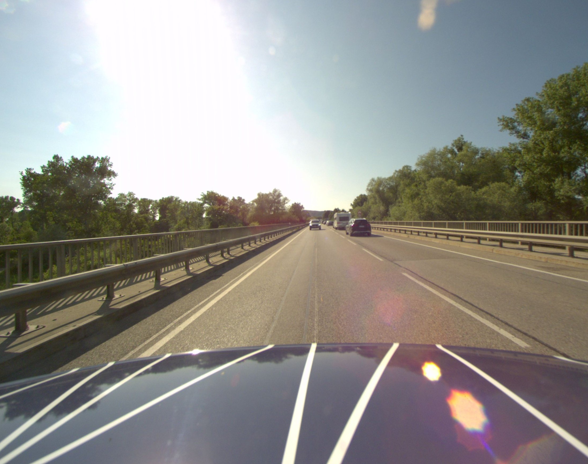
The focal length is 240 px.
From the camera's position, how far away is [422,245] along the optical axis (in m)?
13.9

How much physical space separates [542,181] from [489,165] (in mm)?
27500

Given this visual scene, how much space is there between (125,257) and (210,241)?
5.00 meters

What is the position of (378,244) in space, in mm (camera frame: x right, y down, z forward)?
(5710, 822, 15770)

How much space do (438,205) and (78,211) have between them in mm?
90185

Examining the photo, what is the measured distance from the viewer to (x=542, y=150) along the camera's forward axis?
43.1 meters

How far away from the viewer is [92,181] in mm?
74090

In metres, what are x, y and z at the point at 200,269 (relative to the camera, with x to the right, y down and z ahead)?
(-2.96, 1.20, 8.26)

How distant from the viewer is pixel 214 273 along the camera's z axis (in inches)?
311

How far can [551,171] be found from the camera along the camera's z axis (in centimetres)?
4260

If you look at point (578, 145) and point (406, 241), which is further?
point (578, 145)

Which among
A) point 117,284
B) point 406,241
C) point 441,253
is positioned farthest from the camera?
point 406,241

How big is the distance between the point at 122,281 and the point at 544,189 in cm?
6823

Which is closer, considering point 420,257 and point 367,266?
point 367,266

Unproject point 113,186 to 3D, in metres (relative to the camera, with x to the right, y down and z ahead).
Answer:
(-54.85, -14.18, 79.52)

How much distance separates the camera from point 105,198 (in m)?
74.8

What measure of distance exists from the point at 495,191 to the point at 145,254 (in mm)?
26397

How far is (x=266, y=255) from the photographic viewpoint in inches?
482

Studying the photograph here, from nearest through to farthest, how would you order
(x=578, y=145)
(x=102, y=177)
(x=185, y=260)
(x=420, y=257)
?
(x=185, y=260), (x=420, y=257), (x=578, y=145), (x=102, y=177)

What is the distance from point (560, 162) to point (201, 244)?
57477 millimetres

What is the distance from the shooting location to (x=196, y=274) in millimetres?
7449

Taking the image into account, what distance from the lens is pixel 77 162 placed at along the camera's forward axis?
76.0 meters

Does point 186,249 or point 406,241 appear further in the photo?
point 406,241
